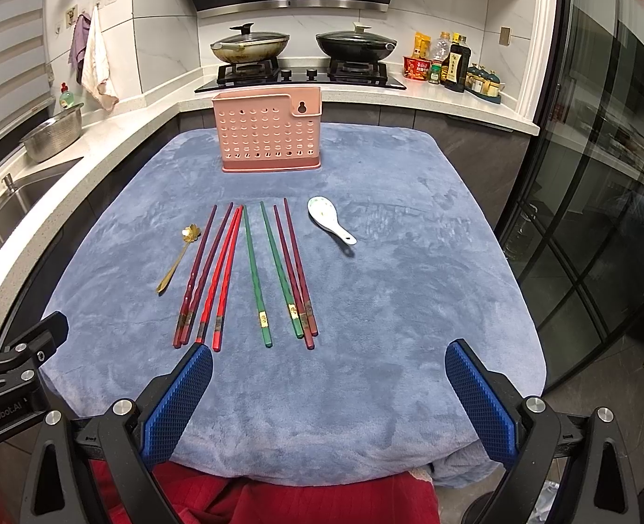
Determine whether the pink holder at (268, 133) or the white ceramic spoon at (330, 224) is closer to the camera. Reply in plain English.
Of the pink holder at (268, 133) and the white ceramic spoon at (330, 224), the camera is closer to the white ceramic spoon.
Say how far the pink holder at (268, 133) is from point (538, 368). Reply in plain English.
The distance of the pink holder at (268, 133) from point (538, 368) is about 52.6 cm.
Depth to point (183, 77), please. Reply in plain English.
The depth at point (183, 77) is 97.3 cm.
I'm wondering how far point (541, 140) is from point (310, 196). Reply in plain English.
The 3D distance between point (310, 196) and point (541, 140) comes to 103.3 cm.
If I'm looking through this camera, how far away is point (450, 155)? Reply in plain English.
Point (450, 155) has a depth from the camera of 93.5 cm.
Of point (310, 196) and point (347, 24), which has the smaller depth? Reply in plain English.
Of the two, point (310, 196) and point (347, 24), the one nearest the camera is point (310, 196).
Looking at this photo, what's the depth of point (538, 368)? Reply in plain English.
The camera sees point (538, 368) at a depth of 24.7 cm.
